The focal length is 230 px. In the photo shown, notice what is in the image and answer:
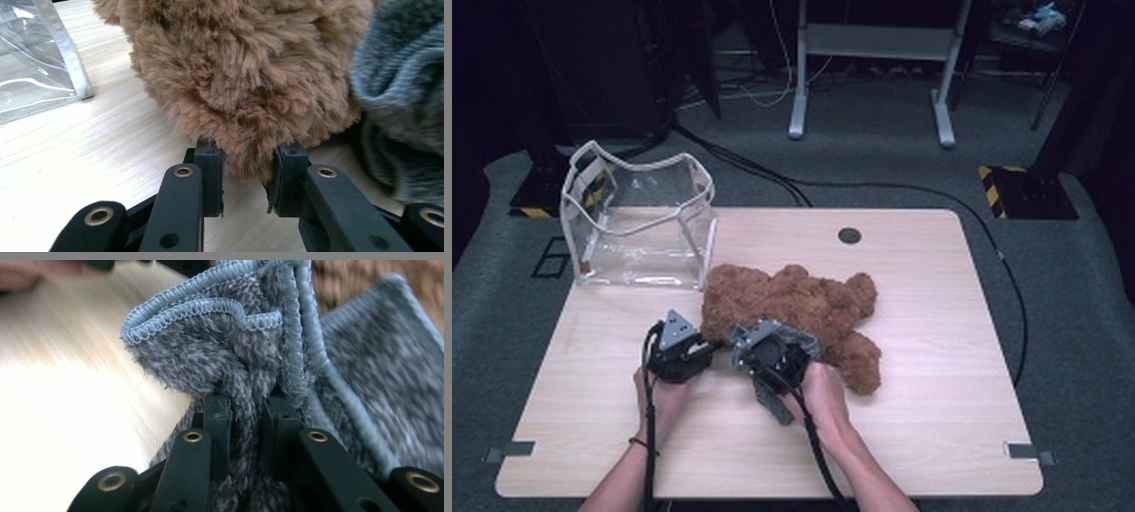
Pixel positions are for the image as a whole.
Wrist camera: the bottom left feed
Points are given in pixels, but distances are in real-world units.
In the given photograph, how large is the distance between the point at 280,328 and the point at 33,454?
0.469 ft

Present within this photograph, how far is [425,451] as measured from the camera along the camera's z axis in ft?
0.311

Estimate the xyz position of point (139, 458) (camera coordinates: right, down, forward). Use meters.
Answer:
(-0.047, 0.042, 0.129)

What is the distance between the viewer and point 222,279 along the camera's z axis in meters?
0.090

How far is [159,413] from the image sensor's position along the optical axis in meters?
0.138

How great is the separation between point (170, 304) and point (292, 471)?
0.077m

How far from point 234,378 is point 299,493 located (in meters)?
0.045

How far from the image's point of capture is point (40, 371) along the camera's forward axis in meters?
0.133

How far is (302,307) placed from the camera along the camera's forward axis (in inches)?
3.48

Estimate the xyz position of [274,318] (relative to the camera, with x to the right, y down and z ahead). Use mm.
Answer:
(20, -25, 86)

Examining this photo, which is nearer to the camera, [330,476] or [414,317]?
[330,476]

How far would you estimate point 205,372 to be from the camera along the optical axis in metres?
0.090

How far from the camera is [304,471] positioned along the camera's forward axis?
66 mm

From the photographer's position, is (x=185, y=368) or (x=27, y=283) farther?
(x=27, y=283)

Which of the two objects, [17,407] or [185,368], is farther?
[17,407]

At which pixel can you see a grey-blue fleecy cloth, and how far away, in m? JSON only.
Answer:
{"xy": [246, 350], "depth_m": 0.089}

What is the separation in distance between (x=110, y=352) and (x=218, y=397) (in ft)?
0.302

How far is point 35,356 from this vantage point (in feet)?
0.444
